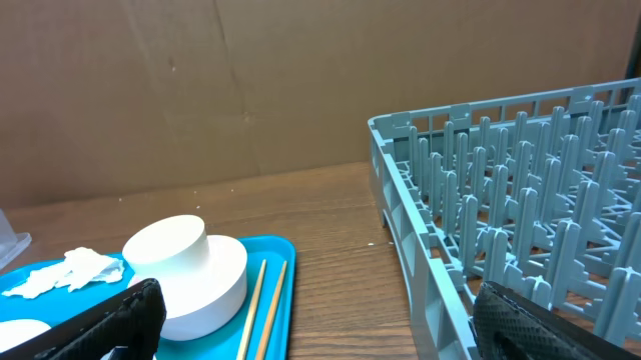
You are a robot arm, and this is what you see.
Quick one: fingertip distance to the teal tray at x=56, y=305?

roughly 443 millimetres

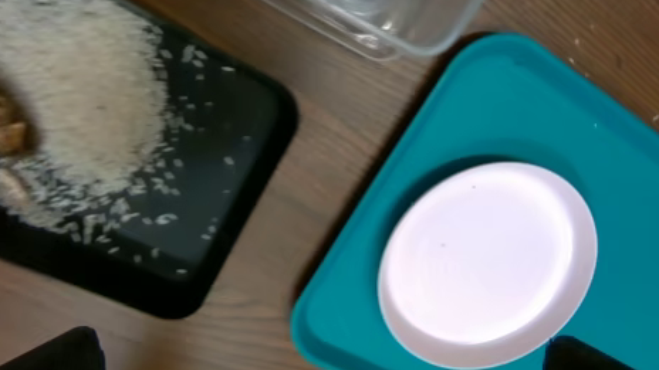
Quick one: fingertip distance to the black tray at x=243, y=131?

roughly 251 millimetres

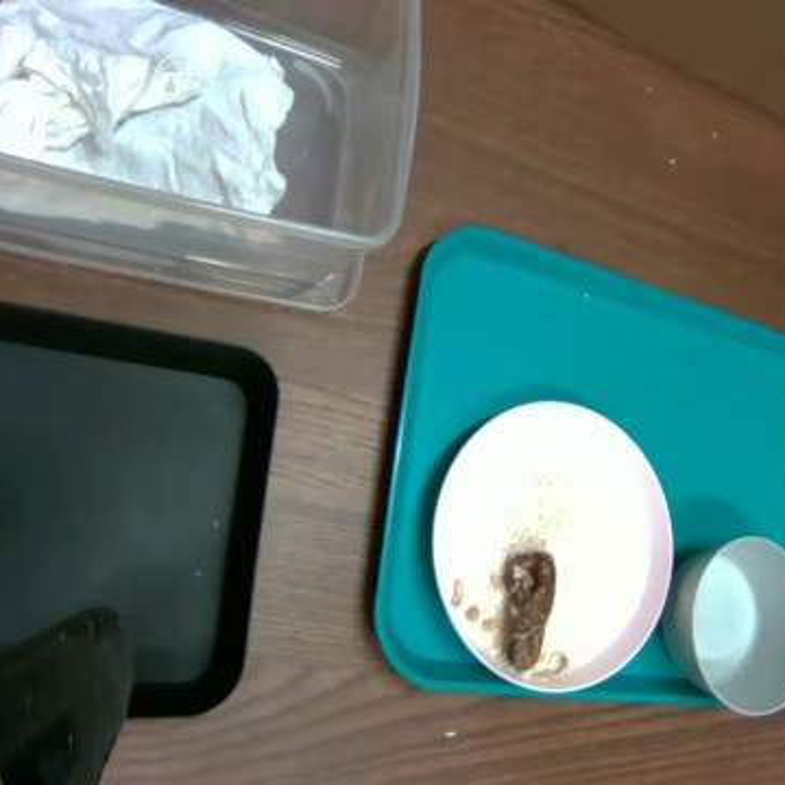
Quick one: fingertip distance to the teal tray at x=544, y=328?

roughly 435 millimetres

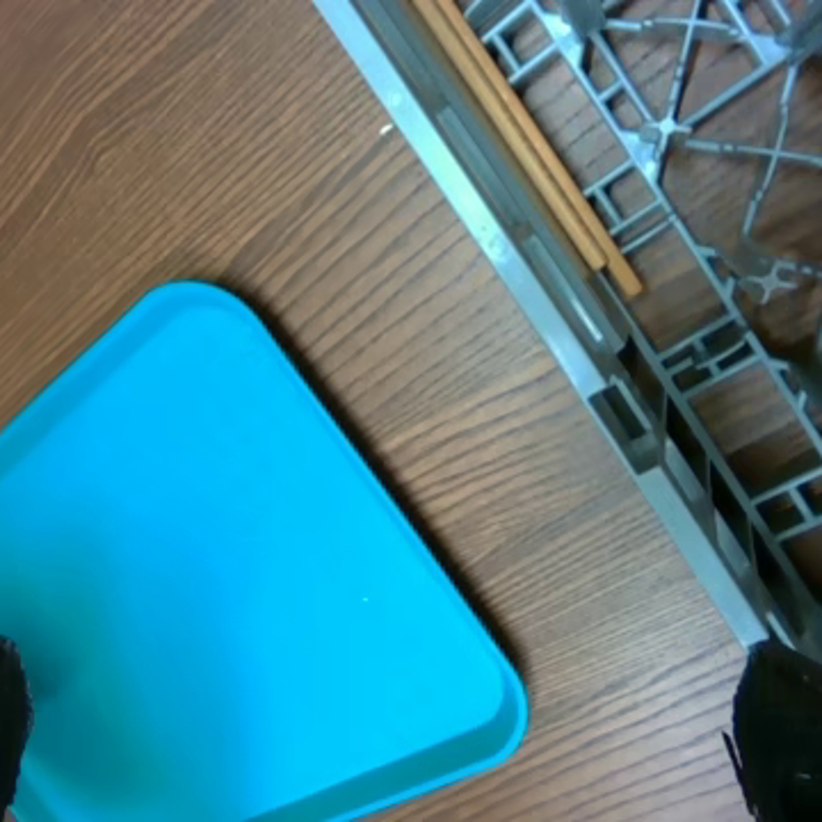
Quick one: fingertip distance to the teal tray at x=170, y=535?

roughly 362 millimetres

